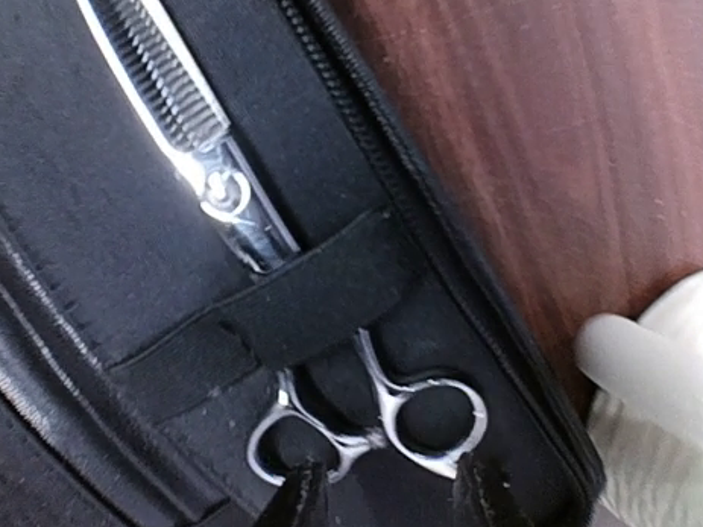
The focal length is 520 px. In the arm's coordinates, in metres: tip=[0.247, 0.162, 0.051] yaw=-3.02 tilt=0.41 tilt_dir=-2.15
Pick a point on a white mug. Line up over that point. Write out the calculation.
White mug: at (696, 441)
Where the gripper would land: (364, 429)
Error right in the image ≈ 0.079 m
Error up in the image ≈ -0.008 m
Image right, in the arm's axes = (cos(yaw), sin(yaw)) = (cos(-3.02), sin(-3.02)) = (-0.993, -0.121)
Image up, in the arm's axes = (-sin(yaw), cos(yaw)) = (0.121, -0.993)
Move = error right × image right + error up × image up = 0.079 × (-0.993, -0.121) + (-0.008) × (0.121, -0.993) = (-0.079, -0.002) m
Target = tip + move = (0.247, 0.162) + (-0.079, -0.002) = (0.168, 0.160) m
Length of the move = √((-0.079)² + (-0.002)²) = 0.079 m
Lined up to begin with (within 0.02 m)? 0.079 ≥ 0.02, so no
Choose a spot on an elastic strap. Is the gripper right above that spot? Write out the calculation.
Elastic strap: at (301, 296)
Where the gripper would land: (364, 429)
Error right in the image ≈ -0.014 m
Error up in the image ≈ 0.035 m
Image right, in the arm's axes = (cos(yaw), sin(yaw)) = (cos(-3.02), sin(-3.02)) = (-0.993, -0.121)
Image up, in the arm's axes = (-sin(yaw), cos(yaw)) = (0.121, -0.993)
Move = error right × image right + error up × image up = -0.014 × (-0.993, -0.121) + 0.035 × (0.121, -0.993) = (0.018, -0.033) m
Target = tip + move = (0.247, 0.162) + (0.018, -0.033) = (0.265, 0.129) m
Length of the move = √(0.018² + (-0.033)²) = 0.038 m
Lined up (within 0.02 m)? 0.038 ≥ 0.02, so no
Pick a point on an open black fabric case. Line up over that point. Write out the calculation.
Open black fabric case: at (29, 152)
Where the gripper would land: (364, 429)
Error right in the image ≈ -0.074 m
Error up in the image ≈ 0.068 m
Image right, in the arm's axes = (cos(yaw), sin(yaw)) = (cos(-3.02), sin(-3.02)) = (-0.993, -0.121)
Image up, in the arm's axes = (-sin(yaw), cos(yaw)) = (0.121, -0.993)
Move = error right × image right + error up × image up = -0.074 × (-0.993, -0.121) + 0.068 × (0.121, -0.993) = (0.082, -0.059) m
Target = tip + move = (0.247, 0.162) + (0.082, -0.059) = (0.329, 0.103) m
Length of the move = √(0.082² + (-0.059)²) = 0.101 m
Lined up to begin with (within 0.02 m)? 0.101 ≥ 0.02, so no
